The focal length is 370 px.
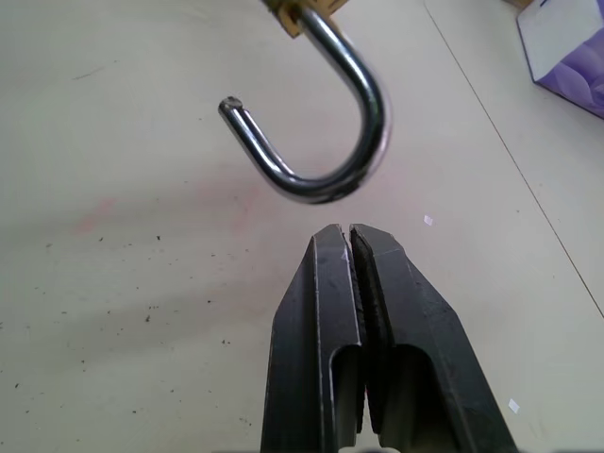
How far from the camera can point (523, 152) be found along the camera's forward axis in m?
0.239

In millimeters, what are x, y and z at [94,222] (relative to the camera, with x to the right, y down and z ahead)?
(-67, -1, 122)

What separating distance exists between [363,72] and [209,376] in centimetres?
9.6

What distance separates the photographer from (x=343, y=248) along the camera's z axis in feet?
0.257

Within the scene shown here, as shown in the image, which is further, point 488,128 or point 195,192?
point 488,128

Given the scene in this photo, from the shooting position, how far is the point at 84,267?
0.377ft

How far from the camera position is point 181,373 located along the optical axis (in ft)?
0.367

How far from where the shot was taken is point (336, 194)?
0.072m

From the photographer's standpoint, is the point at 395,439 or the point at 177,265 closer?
the point at 395,439

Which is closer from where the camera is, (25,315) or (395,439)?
(395,439)

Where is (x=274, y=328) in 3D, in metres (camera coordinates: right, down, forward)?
(-0.004, 0.018, 0.064)

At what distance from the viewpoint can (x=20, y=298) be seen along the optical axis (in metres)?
0.105

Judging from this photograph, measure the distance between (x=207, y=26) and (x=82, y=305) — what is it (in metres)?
0.133

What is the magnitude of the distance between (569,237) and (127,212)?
9.39 inches

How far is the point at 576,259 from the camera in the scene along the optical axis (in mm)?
213

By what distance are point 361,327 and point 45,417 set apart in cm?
8.9

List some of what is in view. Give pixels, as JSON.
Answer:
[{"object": "silvery shackle", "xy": [376, 121]}]

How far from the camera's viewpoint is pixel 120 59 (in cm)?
15.1
